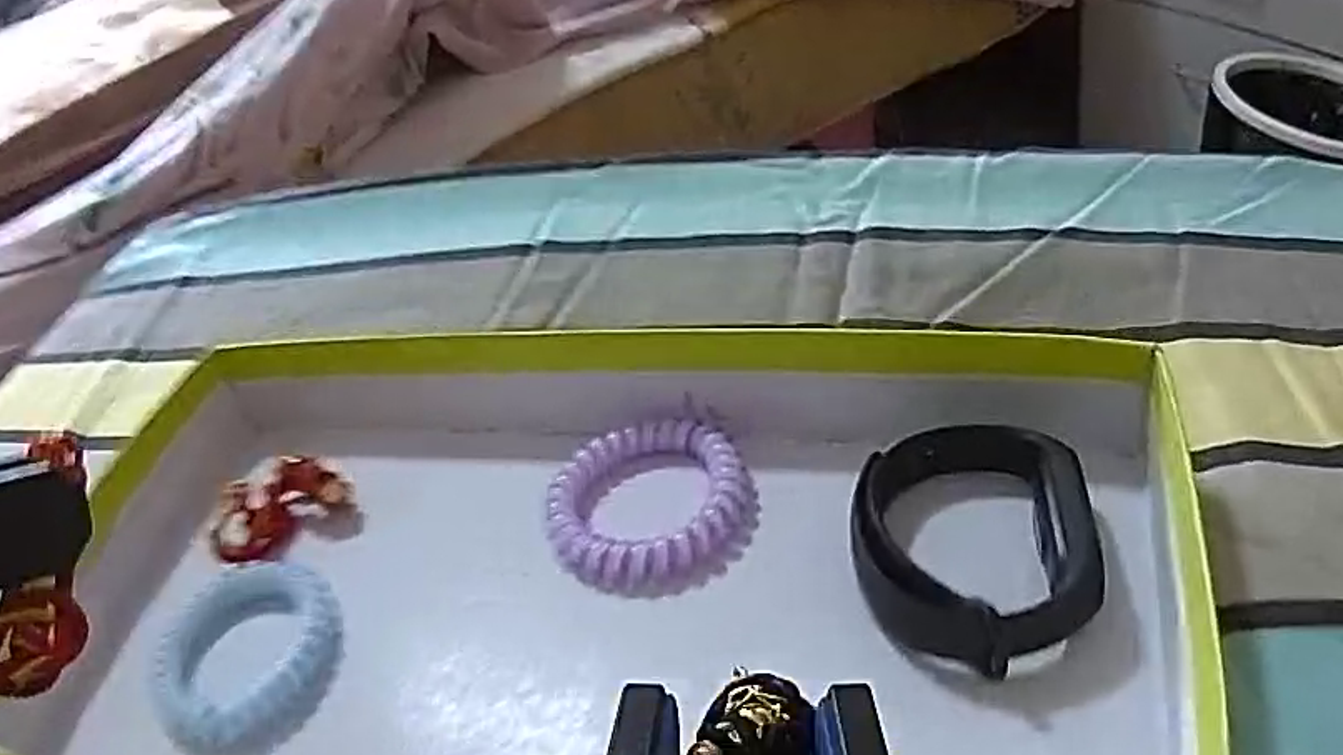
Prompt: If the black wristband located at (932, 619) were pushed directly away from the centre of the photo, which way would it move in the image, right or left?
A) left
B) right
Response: B) right

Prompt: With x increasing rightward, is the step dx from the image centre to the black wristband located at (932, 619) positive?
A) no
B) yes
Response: B) yes

